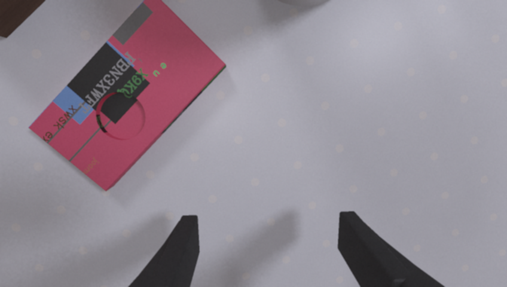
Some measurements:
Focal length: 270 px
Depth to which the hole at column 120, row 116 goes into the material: 0.4 centimeters
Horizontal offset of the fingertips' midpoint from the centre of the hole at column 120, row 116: 8.7 centimeters
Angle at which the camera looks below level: 81°
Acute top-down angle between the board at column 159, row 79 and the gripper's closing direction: 45°
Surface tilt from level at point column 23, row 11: 90°
